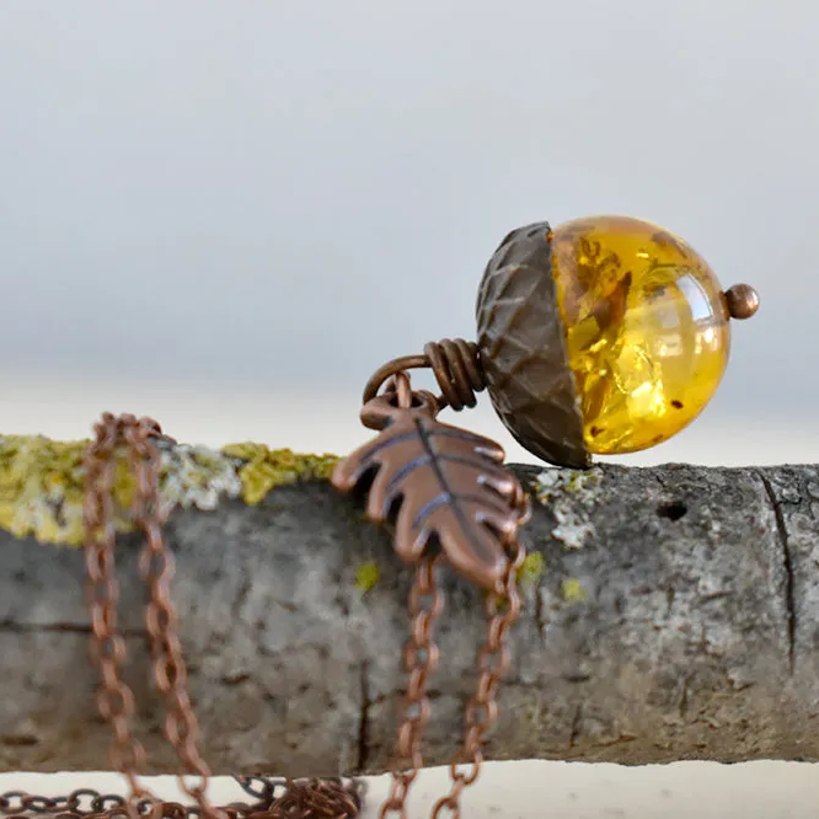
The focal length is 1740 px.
Not the pixel distance, the real one: how far is the yellow amber bead at (638, 330) from the copper leaf charm at (437, 486)? Reply in plain English.
Just about 0.018 meters.
What's the span of the textured metal cap at (529, 349) along its longest direction? Reply in plain English.
Maybe 0.014 meters.
Range to the copper leaf charm at (437, 486)? Reply in plain English.
Looks like 0.093 meters.
